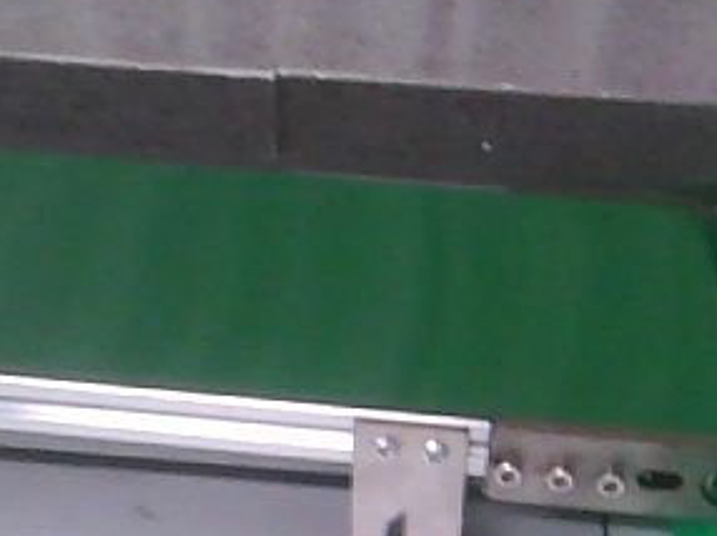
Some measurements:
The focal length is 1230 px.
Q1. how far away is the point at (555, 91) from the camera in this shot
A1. 50.3cm

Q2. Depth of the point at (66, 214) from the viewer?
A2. 44.9cm

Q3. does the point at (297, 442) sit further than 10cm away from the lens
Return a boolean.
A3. true

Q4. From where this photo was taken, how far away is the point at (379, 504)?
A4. 36.3cm

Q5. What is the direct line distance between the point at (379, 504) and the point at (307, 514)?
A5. 5.5cm

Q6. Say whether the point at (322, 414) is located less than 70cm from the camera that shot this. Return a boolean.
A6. true

